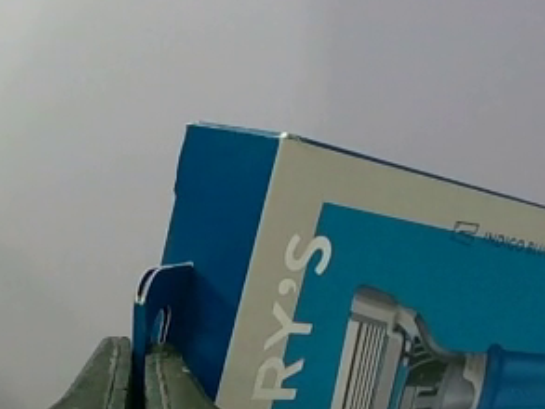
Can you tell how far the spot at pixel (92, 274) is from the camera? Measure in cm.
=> 85.4 centimeters
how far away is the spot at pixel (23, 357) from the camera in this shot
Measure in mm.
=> 859 millimeters
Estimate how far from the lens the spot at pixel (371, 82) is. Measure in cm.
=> 86.7 centimeters
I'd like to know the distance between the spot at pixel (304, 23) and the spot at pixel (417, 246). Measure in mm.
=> 701 millimeters
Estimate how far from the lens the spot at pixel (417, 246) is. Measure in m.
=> 0.173 meters
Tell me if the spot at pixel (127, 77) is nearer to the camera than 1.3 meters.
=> yes
